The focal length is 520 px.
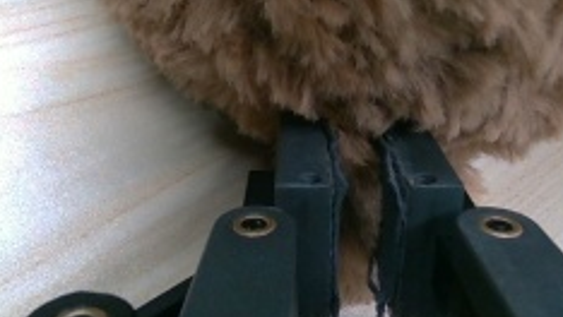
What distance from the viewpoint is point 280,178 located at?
78 mm

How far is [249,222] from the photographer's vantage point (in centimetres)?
7.3

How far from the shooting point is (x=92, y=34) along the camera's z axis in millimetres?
124

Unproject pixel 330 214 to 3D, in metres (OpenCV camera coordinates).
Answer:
(0.007, 0.008, 0.078)

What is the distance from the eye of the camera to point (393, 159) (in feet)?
0.275

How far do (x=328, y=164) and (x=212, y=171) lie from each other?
0.031 metres

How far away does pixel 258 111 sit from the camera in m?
0.094

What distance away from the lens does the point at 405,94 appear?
0.278 ft

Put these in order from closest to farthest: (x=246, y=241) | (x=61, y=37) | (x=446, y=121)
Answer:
(x=246, y=241)
(x=446, y=121)
(x=61, y=37)

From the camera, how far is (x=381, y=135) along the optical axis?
0.090m

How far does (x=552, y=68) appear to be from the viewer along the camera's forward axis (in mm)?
82

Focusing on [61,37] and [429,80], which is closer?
[429,80]

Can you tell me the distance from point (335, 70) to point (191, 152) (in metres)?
0.042

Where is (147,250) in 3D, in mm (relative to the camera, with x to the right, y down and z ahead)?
(-26, 18, 105)

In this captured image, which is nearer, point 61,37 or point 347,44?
point 347,44

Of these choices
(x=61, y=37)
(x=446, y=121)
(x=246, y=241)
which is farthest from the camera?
(x=61, y=37)

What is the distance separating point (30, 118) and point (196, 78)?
0.040 metres

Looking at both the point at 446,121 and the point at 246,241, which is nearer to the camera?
the point at 246,241

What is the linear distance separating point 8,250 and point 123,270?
2.0 cm

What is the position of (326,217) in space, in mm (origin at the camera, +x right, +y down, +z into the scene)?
(7, 9, 78)

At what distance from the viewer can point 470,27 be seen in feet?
0.250

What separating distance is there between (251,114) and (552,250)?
0.174ft

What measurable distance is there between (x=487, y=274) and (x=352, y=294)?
0.037 metres
